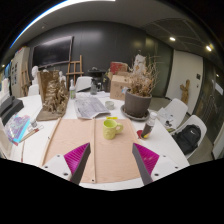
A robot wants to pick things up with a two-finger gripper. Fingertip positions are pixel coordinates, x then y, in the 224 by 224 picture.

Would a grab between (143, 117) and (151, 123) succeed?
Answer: No

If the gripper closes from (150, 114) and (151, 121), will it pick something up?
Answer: Yes

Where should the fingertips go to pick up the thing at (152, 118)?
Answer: [[147, 117], [156, 119]]

